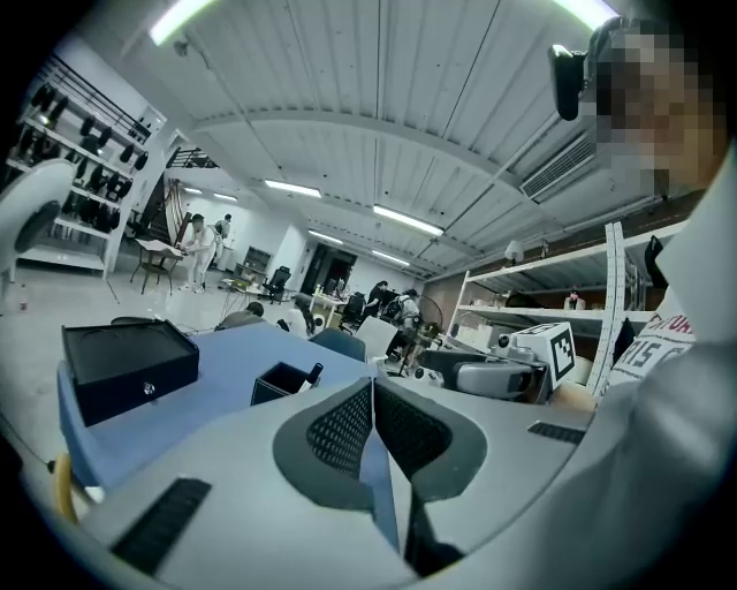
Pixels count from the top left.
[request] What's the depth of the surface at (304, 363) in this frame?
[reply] 585 mm.
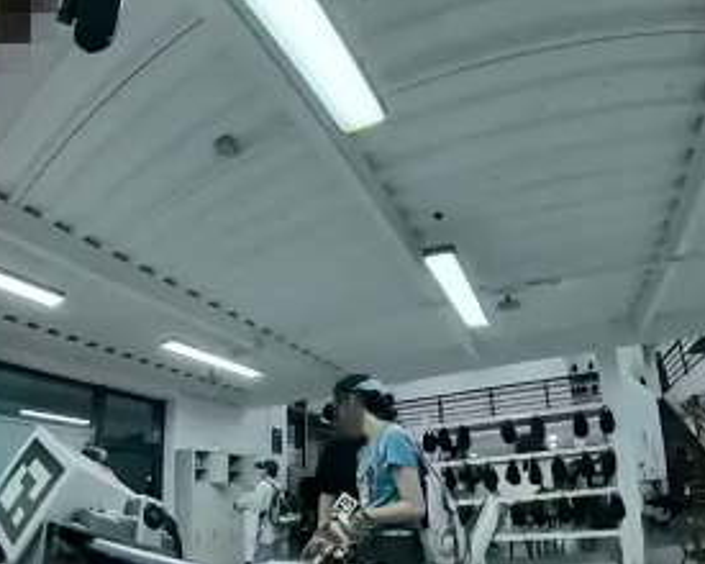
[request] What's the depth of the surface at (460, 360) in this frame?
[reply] 4549 mm.
